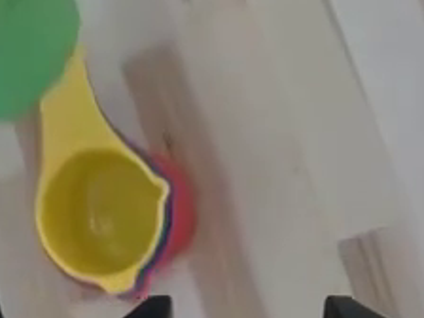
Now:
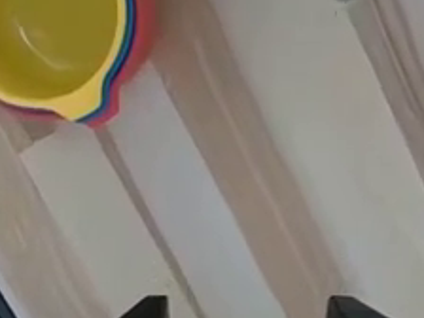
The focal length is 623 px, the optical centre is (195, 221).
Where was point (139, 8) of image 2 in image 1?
[173, 224]
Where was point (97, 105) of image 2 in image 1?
[130, 286]
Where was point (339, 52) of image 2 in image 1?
[328, 274]
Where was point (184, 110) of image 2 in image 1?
[203, 298]
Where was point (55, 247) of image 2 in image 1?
out of view
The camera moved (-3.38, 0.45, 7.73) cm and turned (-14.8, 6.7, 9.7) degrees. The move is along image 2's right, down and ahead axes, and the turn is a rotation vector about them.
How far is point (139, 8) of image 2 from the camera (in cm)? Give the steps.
Match in image 1: (173, 224)
Lens distortion: small
Without the rotation = (173, 224) rotated by (14.8, -6.7, -9.7) degrees = (84, 70)
Parallax in y = 70 − 8 = 62 px
Pixels from centre = 70 − 221 = -151 px
Depth = (focal length × move down − pixels from centre × move ahead) ÷ parallax = (623 × 0.45 − (-151) × 7.73) ÷ 62 = (280.35 − (-1167.23)) ÷ 62 = 1447.58 ÷ 62 = 23.3 cm
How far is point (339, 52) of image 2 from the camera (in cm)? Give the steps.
Match in image 1: (328, 274)
Lens distortion: small
Without the rotation = (328, 274) rotated by (14.8, -6.7, -9.7) degrees = (248, 96)
Parallax in x = 248 − 339 = -91 px
Pixels from centre = 248 − 195 = 53 px
Depth = (focal length × move right − pixels from centre × move ahead) ÷ parallax = (623 × (-3.38) − 53 × 7.73) ÷ (-91) = (-2105.74 − 409.69) ÷ (-91) = -2515.43 ÷ (-91) = 27.6 cm
